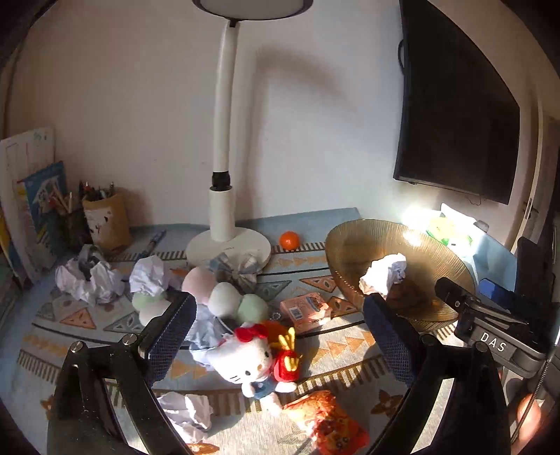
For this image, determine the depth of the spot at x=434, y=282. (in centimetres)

Looks like 31.8 cm.

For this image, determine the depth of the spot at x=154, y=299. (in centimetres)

Looks like 24.6 cm.

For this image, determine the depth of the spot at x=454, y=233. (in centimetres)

Looks like 44.0 cm.

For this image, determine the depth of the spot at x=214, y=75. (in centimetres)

Looks like 32.3 cm.

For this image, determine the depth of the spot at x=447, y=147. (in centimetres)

Looks like 38.5 cm.

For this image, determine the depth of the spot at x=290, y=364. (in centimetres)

Looks like 18.6 cm.

